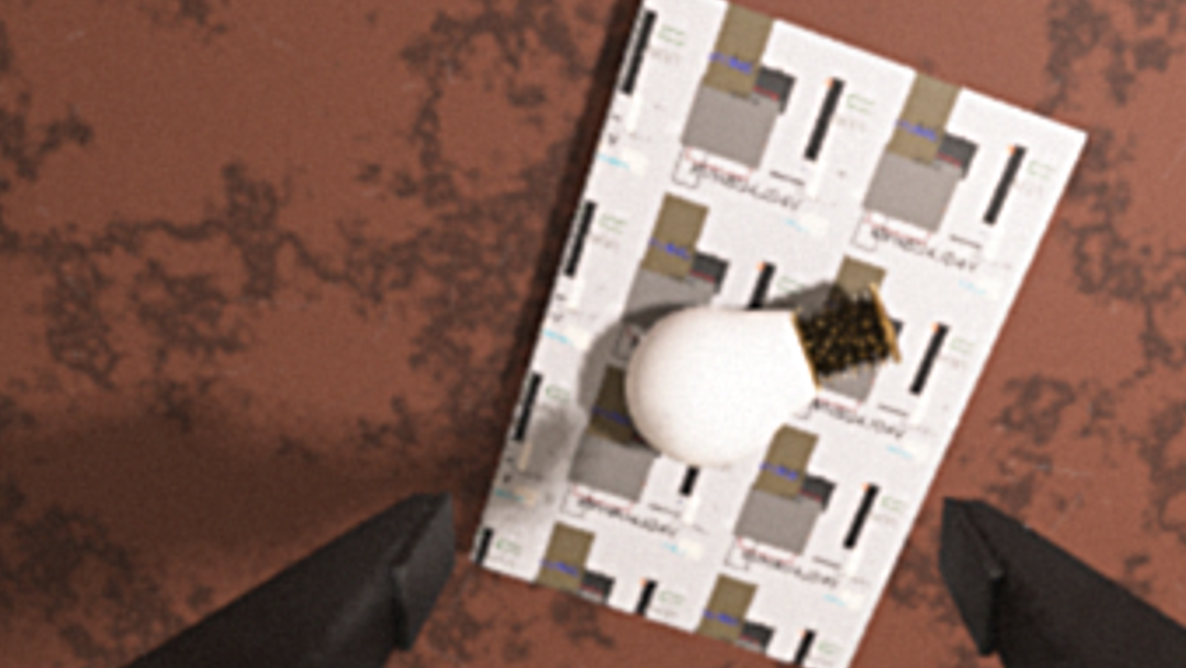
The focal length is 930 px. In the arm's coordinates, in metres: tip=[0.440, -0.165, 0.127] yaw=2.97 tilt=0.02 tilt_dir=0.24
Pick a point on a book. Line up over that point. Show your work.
Book: pixel (767, 218)
Going straight down, the gripper lands at: (707, 358)
Error right in the image ≈ 0.017 m
Error up in the image ≈ 0.032 m
Image right, in the arm's axes = (cos(yaw), sin(yaw)) = (cos(2.97), sin(2.97)) = (-0.985, 0.171)
Image up, in the arm's axes = (-sin(yaw), cos(yaw)) = (-0.171, -0.985)
Move = error right × image right + error up × image up = 0.017 × (-0.985, 0.171) + 0.032 × (-0.171, -0.985) = (-0.022, -0.029) m
New position = tip + move = (0.440, -0.165) + (-0.022, -0.029) = (0.418, -0.194) m
Length of the move = √((-0.022)² + (-0.029)²) = 0.036 m
Already lined up (within 0.02 m)? 0.036 ≥ 0.02, so no
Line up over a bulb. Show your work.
Bulb: pixel (746, 372)
Going straight down, the gripper lands at: (707, 358)
Error right in the image ≈ 0.011 m
Error up in the image ≈ -0.004 m
Image right, in the arm's axes = (cos(yaw), sin(yaw)) = (cos(2.97), sin(2.97)) = (-0.985, 0.171)
Image up, in the arm's axes = (-sin(yaw), cos(yaw)) = (-0.171, -0.985)
Move = error right × image right + error up × image up = 0.011 × (-0.985, 0.171) + (-0.004) × (-0.171, -0.985) = (-0.010, 0.006) m
New position = tip + move = (0.440, -0.165) + (-0.010, 0.006) = (0.430, -0.159) m
Length of the move = √((-0.010)² + 0.006²) = 0.012 m
Already lined up (within 0.02 m)? 0.012 < 0.02, so yes
